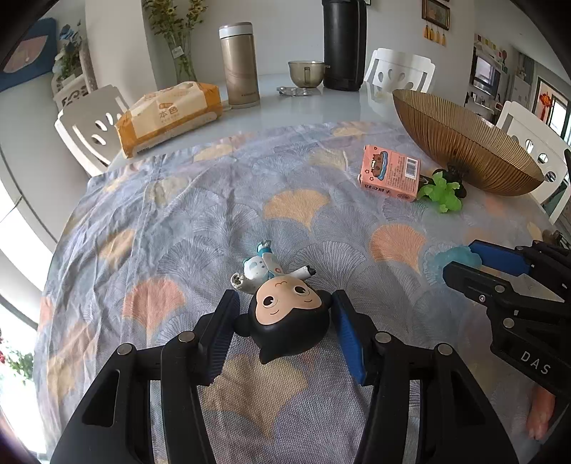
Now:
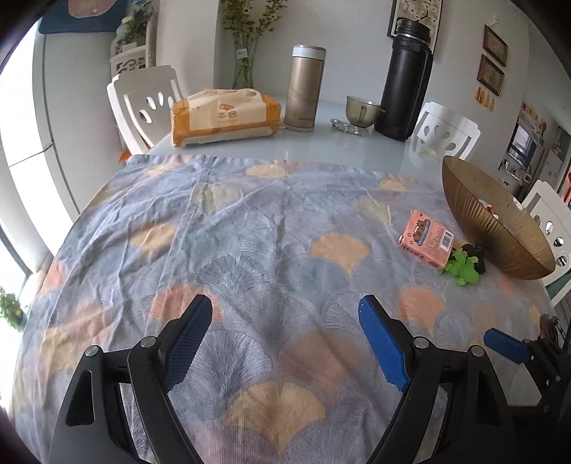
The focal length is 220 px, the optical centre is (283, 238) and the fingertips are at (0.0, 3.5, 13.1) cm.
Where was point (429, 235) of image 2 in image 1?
[390, 167]
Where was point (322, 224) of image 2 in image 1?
[273, 185]
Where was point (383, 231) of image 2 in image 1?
[341, 176]
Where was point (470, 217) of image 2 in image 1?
[433, 141]
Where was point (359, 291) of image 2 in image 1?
[322, 241]
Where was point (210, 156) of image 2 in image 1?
[159, 155]
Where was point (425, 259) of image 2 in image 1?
[392, 193]
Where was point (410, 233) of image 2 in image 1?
[368, 169]
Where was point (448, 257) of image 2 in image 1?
[417, 185]
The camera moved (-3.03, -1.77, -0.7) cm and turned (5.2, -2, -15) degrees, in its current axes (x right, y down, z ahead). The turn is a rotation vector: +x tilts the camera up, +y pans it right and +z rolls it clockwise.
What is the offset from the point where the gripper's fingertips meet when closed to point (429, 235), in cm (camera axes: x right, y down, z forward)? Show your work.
In image 1: (390, 167)
Lens distortion: too large to triangulate
Estimated depth ~ 18.4 cm
Right of the camera ~ 14.6 cm
Down from the camera ~ -0.3 cm
From the fingertips = (right, down, depth) - fingertips = (14.6, -0.3, 18.4) - (0.0, 3.5, 13.1) = (14.6, -3.8, 5.3) cm
Between the fingers? no
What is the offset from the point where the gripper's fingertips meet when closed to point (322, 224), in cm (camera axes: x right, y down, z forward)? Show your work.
In image 1: (273, 185)
Lens distortion: small
Corrected for the turn = (273, 185) rotated by (-5.2, 2, 15) degrees = (292, 206)
Parallax in x = 292 - 322 = -30 px
Pixels from centre = 292 - 283 = 9 px
Depth = (focal length * move right - pixels from centre * move ahead) / parallax = (220 * (-3.03) - 9 * (-0.7)) / (-30) = (-666.6 - (-6.3)) / (-30) = -660.3 / (-30) = 22.0 cm
Right of the camera = (x - centre x) * depth / focal length = (322 - 283) * 22.0 / 220 = 3.9 cm
Down from the camera = (y - centre y) * depth / focal length = (224 - 238) * 22.0 / 220 = -1.4 cm
From the fingertips = (right, down, depth) - fingertips = (3.9, -1.4, 22.0) - (0.0, 3.5, 13.1) = (3.9, -4.9, 8.9) cm
Between the fingers? no
